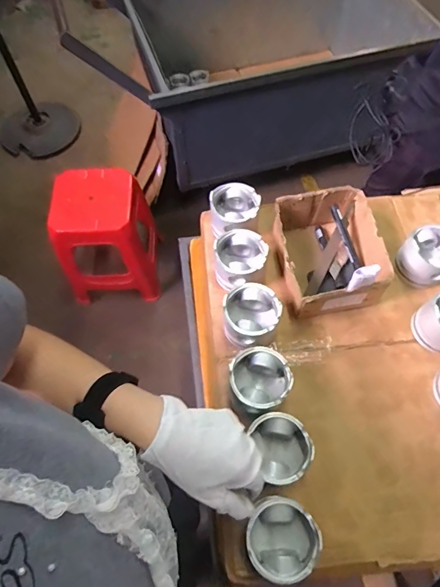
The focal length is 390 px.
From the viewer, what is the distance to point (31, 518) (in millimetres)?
229

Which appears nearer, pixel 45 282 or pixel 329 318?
pixel 329 318

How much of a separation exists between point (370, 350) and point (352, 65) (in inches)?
47.22

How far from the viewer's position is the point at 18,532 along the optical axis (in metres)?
0.221

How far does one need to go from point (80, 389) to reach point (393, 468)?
0.476m

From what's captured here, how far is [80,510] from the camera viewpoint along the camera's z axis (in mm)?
252

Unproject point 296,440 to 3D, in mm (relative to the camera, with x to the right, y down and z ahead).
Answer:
(113, 216, 579)

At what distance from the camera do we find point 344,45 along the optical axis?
2023 mm

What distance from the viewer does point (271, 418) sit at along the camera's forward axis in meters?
0.561

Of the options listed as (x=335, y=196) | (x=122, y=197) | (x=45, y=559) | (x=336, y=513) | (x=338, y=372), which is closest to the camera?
(x=45, y=559)

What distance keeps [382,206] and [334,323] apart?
301 millimetres

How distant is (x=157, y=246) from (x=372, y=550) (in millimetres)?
1488

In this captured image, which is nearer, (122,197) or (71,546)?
(71,546)

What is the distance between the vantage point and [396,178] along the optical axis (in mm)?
1087

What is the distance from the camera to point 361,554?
55.0cm

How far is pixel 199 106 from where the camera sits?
146.3cm

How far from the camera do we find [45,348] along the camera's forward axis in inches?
16.19

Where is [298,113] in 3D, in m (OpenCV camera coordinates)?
(0.295, -0.679, 1.479)

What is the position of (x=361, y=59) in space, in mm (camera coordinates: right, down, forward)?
(503, -835, 1402)

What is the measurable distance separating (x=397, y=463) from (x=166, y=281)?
1277 mm

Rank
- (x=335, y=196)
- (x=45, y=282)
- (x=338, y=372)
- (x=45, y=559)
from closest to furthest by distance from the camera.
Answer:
(x=45, y=559)
(x=338, y=372)
(x=335, y=196)
(x=45, y=282)

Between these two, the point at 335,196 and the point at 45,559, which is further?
the point at 335,196

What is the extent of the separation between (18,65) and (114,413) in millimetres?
2639
